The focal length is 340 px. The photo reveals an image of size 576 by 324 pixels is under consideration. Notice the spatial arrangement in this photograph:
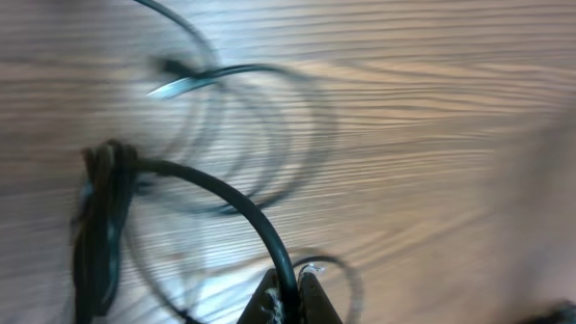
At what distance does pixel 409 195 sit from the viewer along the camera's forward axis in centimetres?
34.0

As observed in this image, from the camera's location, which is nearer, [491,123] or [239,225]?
[239,225]

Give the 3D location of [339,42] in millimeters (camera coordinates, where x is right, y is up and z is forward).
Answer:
(41, 96, 270)

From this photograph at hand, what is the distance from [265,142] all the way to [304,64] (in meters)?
0.068

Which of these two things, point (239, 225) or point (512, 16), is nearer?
point (239, 225)

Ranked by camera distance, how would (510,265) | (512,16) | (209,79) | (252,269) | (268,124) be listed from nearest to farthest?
(209,79)
(268,124)
(252,269)
(512,16)
(510,265)

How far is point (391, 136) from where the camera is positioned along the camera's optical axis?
313 millimetres

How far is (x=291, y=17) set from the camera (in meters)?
0.250

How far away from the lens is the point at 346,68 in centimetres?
27.7

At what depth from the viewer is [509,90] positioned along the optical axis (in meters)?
0.362

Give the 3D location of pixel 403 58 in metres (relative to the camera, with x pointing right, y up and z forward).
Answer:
(0.102, 0.092, 0.298)

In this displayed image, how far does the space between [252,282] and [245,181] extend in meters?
0.093

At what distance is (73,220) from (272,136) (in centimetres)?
14.9

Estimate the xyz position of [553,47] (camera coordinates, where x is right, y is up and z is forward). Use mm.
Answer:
(302, 130, 375)

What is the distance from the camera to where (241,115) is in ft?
0.828

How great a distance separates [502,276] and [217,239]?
0.399 m

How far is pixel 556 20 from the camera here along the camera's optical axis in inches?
14.42

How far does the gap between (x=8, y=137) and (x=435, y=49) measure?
1.089 ft

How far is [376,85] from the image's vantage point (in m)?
0.293

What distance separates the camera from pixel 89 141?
0.218m

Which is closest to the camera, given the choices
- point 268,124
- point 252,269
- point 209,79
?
point 209,79

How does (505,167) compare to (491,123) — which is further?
(505,167)

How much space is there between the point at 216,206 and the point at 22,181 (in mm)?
122
